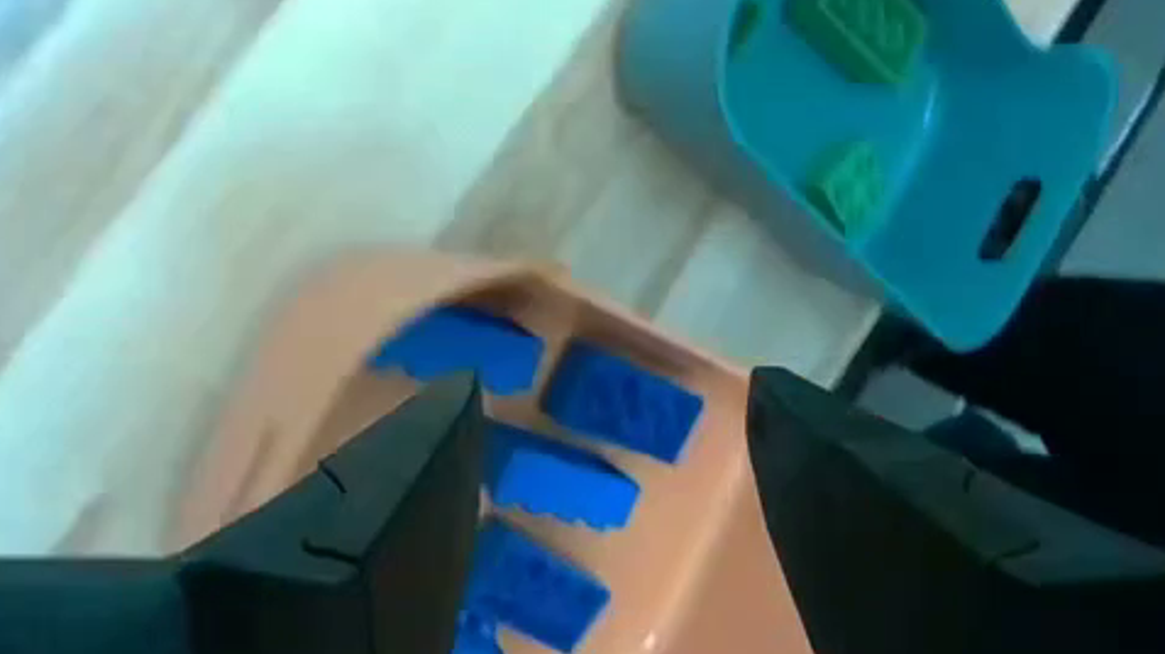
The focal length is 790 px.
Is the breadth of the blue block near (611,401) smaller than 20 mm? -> No.
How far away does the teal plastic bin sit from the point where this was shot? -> Approx. 352 mm.
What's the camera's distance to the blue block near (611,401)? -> Approx. 310 mm.
